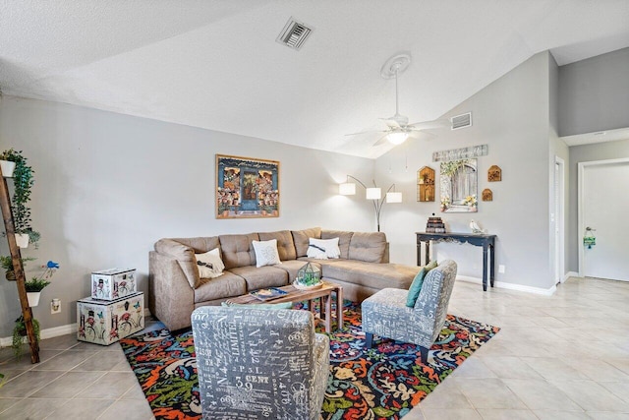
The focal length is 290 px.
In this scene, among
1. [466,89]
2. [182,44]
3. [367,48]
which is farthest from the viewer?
[466,89]

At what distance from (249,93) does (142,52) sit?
121 cm

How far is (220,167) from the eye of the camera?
4.24 meters

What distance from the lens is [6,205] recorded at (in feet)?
7.95

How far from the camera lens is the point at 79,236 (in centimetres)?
312

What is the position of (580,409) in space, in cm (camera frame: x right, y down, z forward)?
(171, 129, 189)

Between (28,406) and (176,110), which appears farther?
(176,110)

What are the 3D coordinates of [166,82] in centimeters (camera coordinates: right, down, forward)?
(-158, -136, 313)

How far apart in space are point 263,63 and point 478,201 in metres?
4.04

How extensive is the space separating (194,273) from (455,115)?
16.1 feet

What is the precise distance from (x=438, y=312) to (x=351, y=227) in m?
3.87

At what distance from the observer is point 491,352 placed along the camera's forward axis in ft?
8.68

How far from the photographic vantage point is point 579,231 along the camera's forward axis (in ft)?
17.4

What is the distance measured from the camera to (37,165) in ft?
9.57

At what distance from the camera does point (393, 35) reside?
3348 millimetres

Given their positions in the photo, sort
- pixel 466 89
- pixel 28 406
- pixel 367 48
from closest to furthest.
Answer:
pixel 28 406 → pixel 367 48 → pixel 466 89

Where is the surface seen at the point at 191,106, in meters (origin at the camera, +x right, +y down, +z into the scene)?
(-1.51, -1.26, 3.60)

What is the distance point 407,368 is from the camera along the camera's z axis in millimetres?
2371

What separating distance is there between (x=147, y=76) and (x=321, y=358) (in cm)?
310

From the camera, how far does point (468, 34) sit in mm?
3635

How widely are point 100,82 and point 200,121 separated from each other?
1172mm

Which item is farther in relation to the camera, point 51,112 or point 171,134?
point 171,134

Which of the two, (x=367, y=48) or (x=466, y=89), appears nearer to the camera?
(x=367, y=48)
